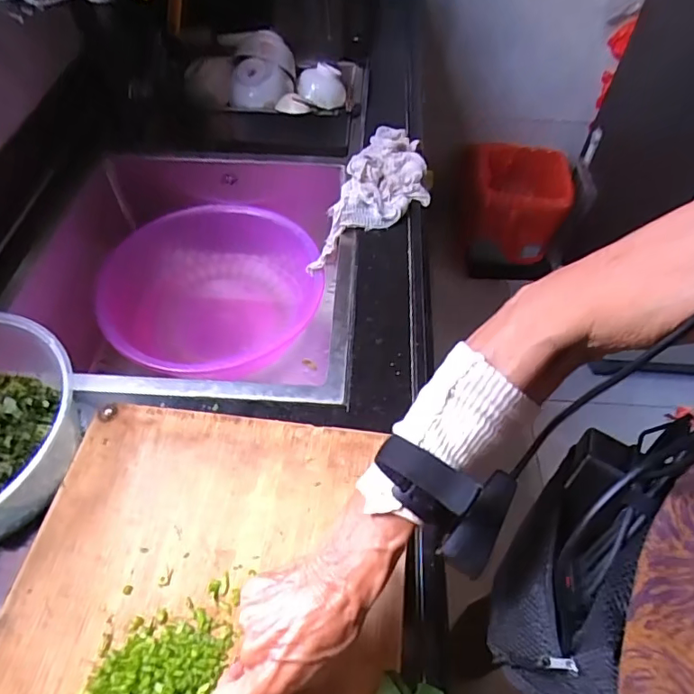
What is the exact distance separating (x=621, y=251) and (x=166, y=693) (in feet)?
1.400

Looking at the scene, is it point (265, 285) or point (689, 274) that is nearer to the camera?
point (689, 274)

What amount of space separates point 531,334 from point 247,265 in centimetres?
75.4

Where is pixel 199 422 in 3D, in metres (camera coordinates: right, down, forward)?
(-0.152, 0.077, 0.529)

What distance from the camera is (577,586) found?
0.375 meters

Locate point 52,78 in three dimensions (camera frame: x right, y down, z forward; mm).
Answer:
(-424, -386, 741)

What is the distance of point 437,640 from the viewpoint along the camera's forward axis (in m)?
0.940

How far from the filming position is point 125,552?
45.1 centimetres

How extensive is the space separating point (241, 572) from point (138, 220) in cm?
72.9

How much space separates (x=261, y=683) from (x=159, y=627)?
144mm

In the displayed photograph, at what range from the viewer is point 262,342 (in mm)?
894

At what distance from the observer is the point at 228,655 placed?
403 millimetres

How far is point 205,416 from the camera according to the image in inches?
20.94

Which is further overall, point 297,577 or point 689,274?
point 297,577

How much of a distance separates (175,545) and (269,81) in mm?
858

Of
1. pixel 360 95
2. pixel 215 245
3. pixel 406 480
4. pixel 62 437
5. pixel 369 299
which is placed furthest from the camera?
pixel 360 95

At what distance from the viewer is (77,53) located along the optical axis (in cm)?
72.4

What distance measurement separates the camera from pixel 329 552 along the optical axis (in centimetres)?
33.7

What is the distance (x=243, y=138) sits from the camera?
1065mm

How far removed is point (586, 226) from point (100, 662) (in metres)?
1.564

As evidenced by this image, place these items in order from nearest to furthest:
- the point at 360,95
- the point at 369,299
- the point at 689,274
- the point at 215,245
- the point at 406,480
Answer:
the point at 689,274 < the point at 406,480 < the point at 369,299 < the point at 215,245 < the point at 360,95

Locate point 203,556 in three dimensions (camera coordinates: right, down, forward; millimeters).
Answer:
(-126, 183, 449)

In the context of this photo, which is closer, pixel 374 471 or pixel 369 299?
pixel 374 471
